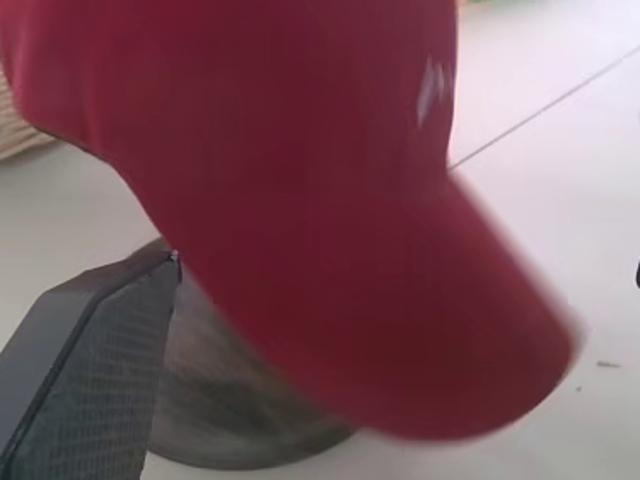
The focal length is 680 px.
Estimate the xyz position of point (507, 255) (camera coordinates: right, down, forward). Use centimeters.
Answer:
(4.8, 0.4, 17.1)

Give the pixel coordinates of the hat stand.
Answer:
(221,386)

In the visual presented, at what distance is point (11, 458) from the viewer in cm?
5.8

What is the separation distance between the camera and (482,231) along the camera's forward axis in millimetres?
168

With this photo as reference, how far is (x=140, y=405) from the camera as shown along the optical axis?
0.086 m

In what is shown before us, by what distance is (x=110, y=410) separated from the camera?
77 mm

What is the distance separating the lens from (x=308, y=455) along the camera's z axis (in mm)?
272

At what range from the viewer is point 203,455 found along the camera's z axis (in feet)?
0.883

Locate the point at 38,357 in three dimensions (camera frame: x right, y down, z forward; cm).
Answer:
(-2.8, 1.2, 6.8)

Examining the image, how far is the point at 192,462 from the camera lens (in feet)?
0.877

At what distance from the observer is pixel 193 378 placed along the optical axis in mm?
289
